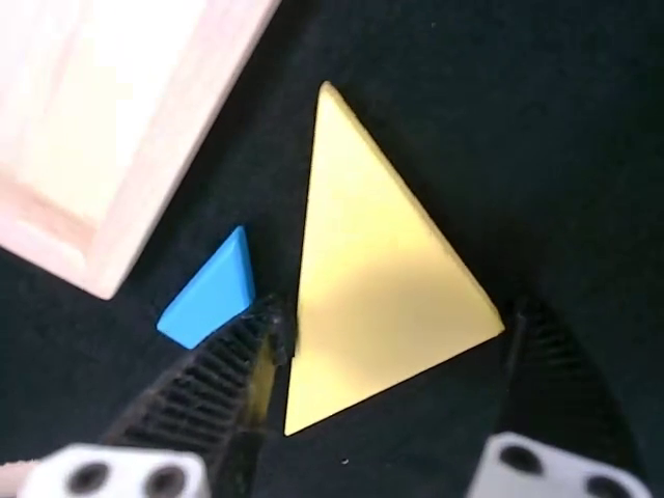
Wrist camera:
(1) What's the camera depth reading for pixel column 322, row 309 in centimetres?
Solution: 11.8 centimetres
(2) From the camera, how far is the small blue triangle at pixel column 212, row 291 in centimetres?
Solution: 12.0 centimetres
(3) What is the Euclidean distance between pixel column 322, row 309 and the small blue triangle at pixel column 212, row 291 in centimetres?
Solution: 2.8 centimetres
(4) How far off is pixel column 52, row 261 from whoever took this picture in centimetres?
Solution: 11.6 centimetres
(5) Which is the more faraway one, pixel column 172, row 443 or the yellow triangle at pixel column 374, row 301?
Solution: the yellow triangle at pixel column 374, row 301
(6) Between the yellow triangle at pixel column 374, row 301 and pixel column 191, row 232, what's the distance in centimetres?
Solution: 4.7 centimetres
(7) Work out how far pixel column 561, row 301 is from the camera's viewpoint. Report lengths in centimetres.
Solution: 11.8 centimetres
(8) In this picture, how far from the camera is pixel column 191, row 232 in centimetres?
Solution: 11.4 centimetres
